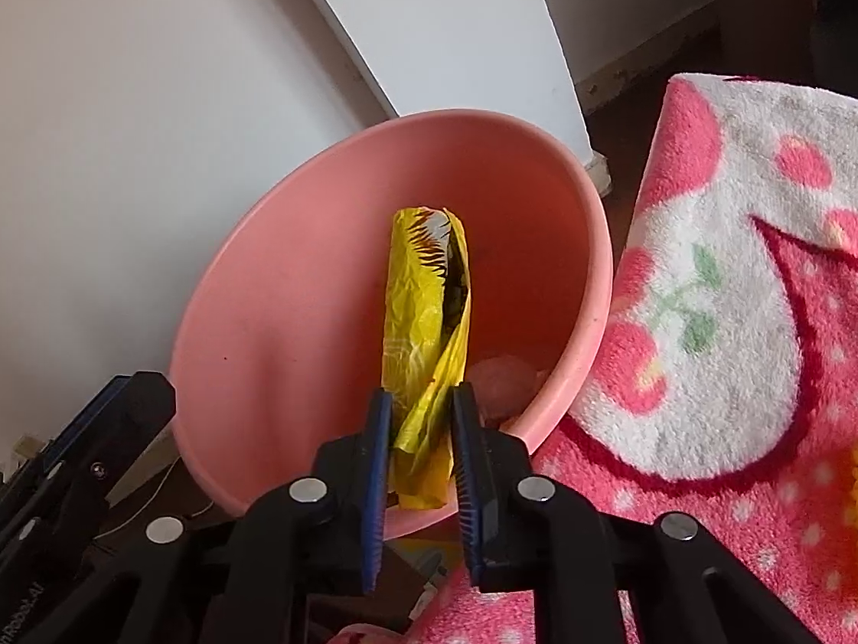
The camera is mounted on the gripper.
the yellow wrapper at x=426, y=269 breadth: 23 millimeters
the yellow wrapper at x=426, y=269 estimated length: 88 millimeters
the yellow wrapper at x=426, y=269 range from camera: 135 millimeters
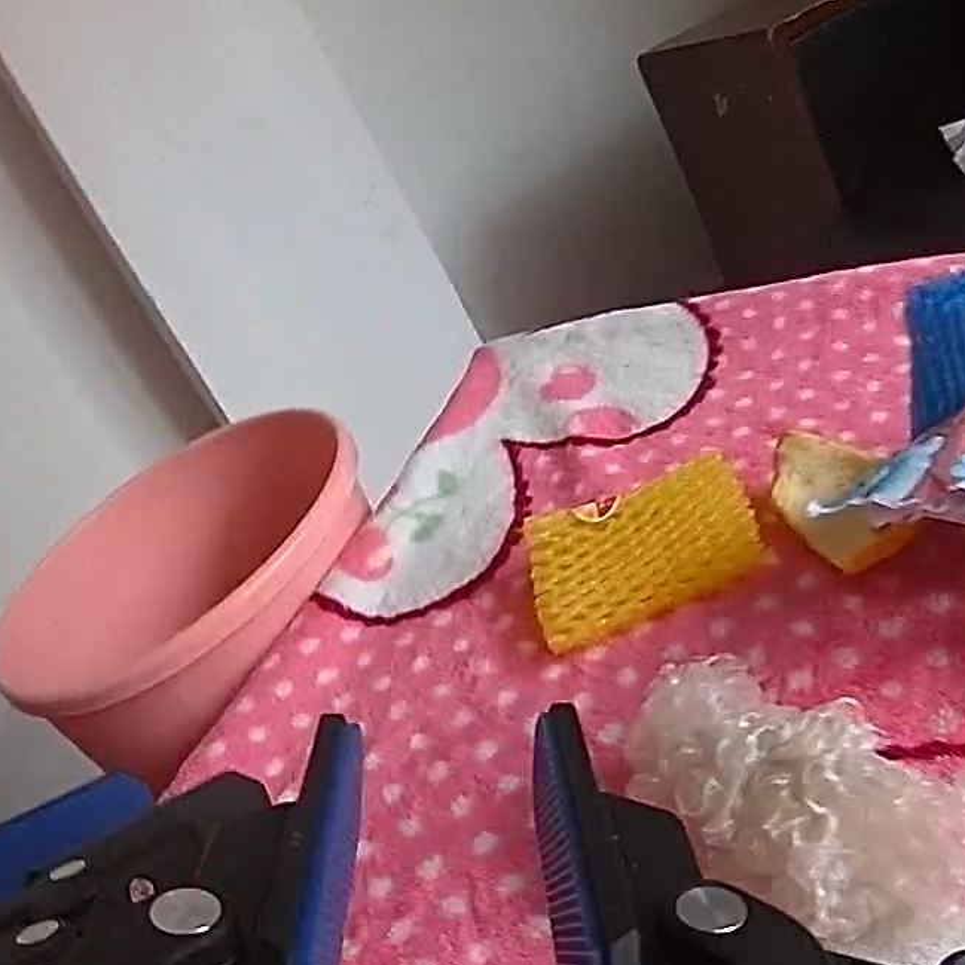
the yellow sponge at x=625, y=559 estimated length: 78 millimeters
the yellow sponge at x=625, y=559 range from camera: 303 millimeters
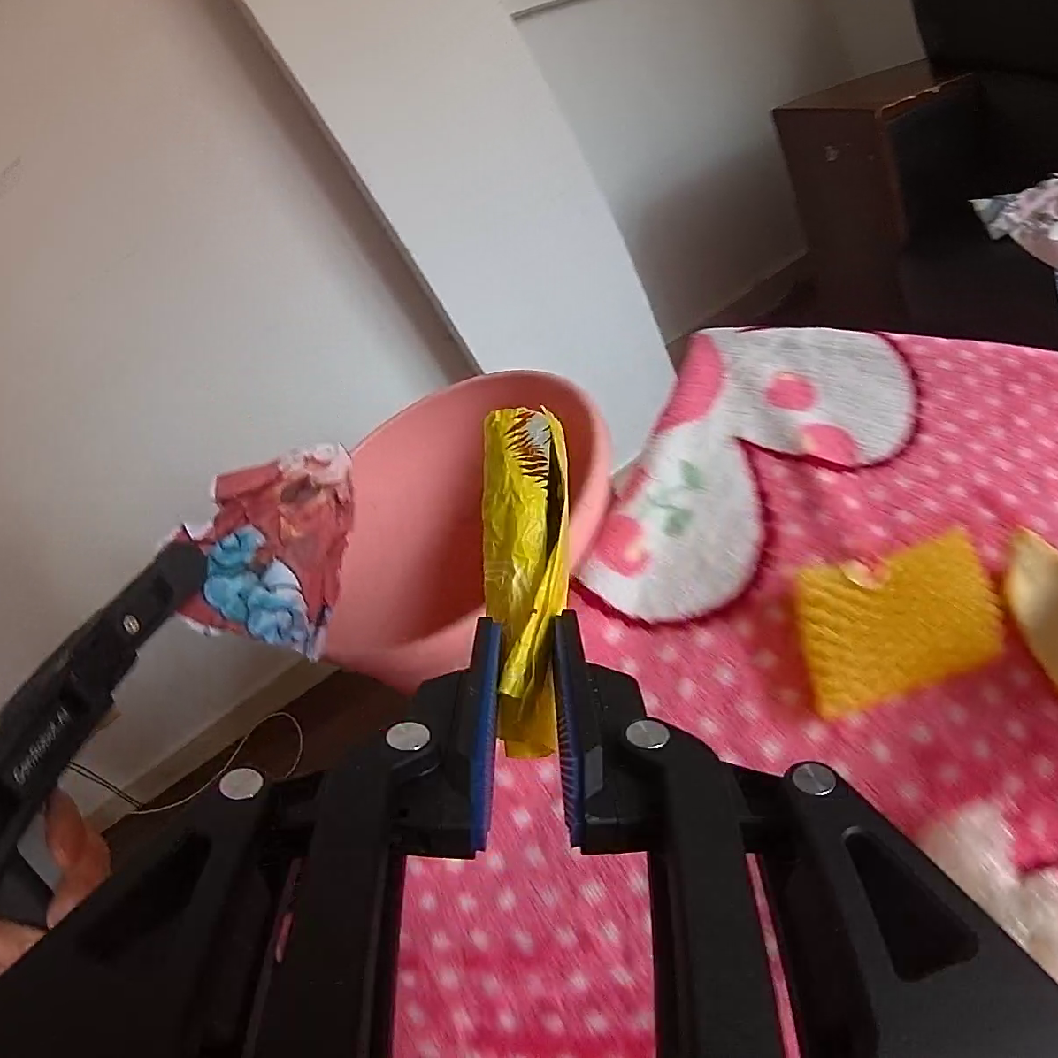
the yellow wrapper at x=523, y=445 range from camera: 145 millimeters
